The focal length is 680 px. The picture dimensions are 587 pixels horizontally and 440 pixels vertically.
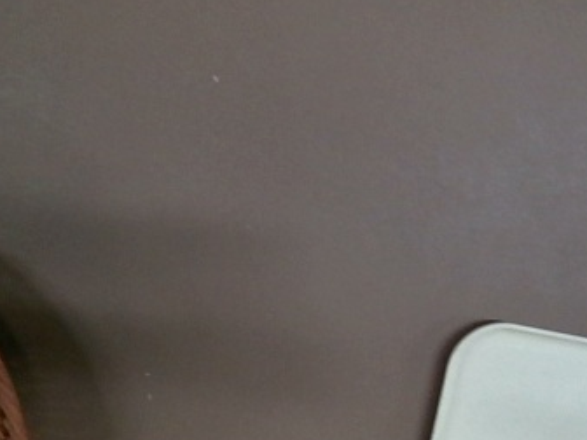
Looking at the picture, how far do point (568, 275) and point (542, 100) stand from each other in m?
0.107

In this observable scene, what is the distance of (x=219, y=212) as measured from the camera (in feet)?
1.340

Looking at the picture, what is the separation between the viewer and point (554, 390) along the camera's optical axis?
410 millimetres

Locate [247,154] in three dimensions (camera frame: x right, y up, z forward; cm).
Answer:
(-2.7, 3.8, 40.7)

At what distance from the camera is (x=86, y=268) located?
410mm

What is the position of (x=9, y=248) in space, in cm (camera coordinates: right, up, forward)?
(-17.0, -1.8, 40.9)

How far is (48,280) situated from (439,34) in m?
0.276

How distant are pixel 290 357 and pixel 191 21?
0.208 m

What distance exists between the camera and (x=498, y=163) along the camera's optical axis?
1.333ft

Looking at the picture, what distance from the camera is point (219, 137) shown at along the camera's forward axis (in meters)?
0.406

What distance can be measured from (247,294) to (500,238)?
157 millimetres

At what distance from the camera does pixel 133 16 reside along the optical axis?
15.89 inches

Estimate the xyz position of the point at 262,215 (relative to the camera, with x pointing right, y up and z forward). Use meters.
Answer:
(-0.018, 0.002, 0.408)

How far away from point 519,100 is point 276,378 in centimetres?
22.3

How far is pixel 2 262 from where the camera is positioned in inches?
16.12

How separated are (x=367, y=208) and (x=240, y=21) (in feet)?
0.435

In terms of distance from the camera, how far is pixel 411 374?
41.2cm

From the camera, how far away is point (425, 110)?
1.330 feet
